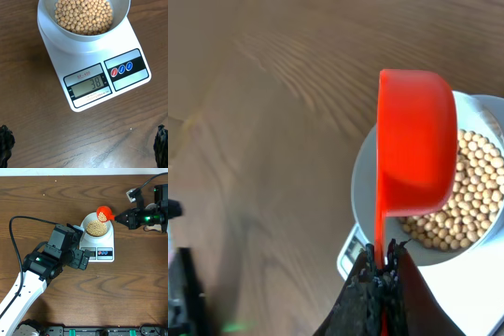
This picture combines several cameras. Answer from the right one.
<question>If I'm looking through this camera, how far away is the red plastic scoop seen at [416, 140]?</question>
<answer>approximately 9.7 centimeters</answer>
<question>At what distance from the camera does the spot at [184, 30] appear?</question>
<answer>approximately 78.4 centimeters</answer>
<question>Please tell me the depth of the spot at [347, 180] as seen from the camera.</question>
<answer>approximately 36.7 centimeters</answer>
<question>what is distance of the spot at [326, 79] to the camera</question>
<answer>approximately 46.0 centimeters</answer>
<question>The spot at [245, 72] — depth?</question>
<answer>approximately 70.4 centimeters</answer>
